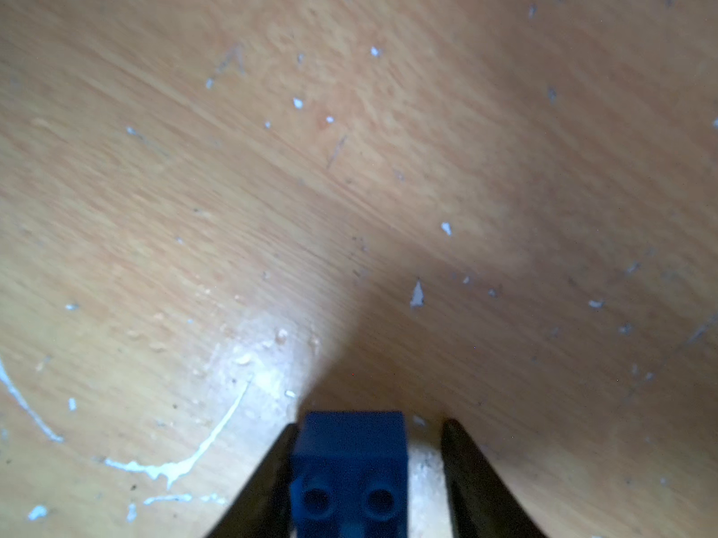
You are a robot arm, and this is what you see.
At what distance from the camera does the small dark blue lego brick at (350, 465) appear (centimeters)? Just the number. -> 7
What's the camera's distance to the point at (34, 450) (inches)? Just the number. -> 4
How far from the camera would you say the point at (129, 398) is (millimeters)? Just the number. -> 98
